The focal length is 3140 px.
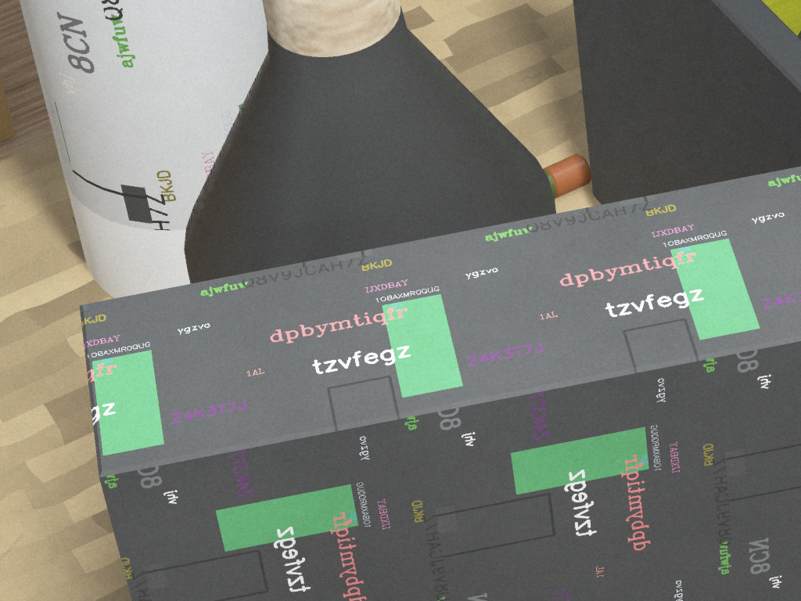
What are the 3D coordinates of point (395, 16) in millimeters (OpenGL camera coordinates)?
(-1, 62, -691)

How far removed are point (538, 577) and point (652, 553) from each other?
0.079ft

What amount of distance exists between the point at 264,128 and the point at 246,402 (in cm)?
10.1

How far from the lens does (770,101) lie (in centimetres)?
89.6

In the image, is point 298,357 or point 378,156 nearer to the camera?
point 298,357

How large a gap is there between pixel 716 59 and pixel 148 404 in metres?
0.342

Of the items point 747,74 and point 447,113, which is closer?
point 447,113

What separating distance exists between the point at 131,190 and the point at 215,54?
2.44 inches

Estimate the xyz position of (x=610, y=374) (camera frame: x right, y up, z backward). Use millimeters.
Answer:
(41, -14, -616)

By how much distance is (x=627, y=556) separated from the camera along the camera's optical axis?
0.651 meters

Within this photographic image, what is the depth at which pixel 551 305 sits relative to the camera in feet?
2.072

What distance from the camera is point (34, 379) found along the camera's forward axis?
105.5cm

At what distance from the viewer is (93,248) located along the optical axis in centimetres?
107.0

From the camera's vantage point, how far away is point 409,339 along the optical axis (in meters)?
0.629

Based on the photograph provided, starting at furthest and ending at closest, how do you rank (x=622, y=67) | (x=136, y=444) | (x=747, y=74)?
(x=622, y=67), (x=747, y=74), (x=136, y=444)

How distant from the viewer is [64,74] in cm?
100.9

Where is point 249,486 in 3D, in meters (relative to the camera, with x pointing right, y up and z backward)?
(-0.030, -0.037, -0.620)

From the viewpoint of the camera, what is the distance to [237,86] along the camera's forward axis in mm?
1009

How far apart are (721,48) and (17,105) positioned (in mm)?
1692

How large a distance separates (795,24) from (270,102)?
1.281 ft

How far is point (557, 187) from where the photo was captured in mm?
1083

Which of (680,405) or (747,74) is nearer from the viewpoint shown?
(680,405)

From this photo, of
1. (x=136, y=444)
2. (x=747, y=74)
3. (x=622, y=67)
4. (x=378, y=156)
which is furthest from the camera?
(x=622, y=67)
